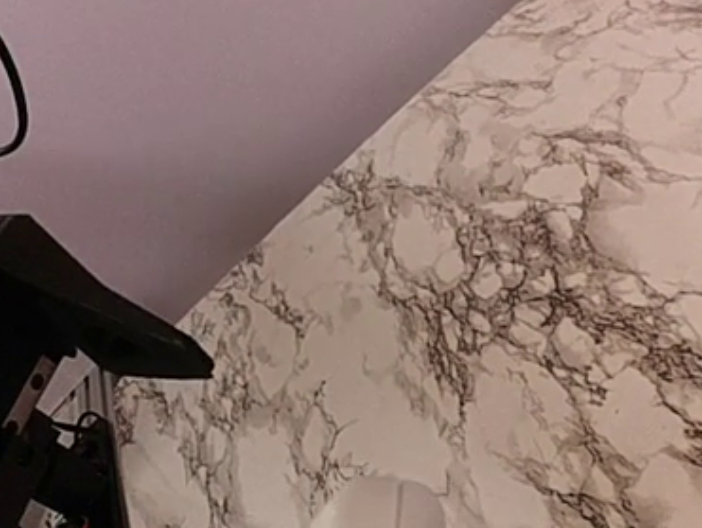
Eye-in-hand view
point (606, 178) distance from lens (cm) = 44.6
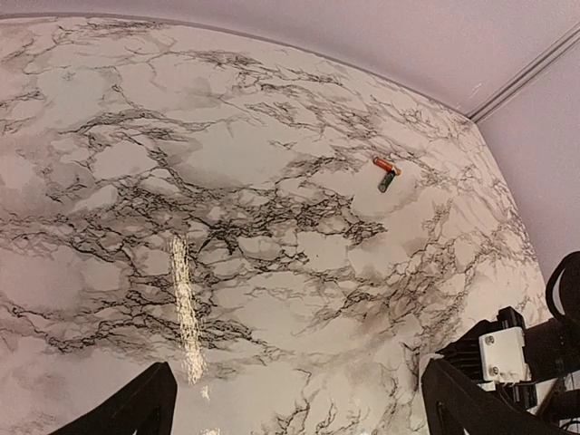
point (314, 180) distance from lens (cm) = 33.2
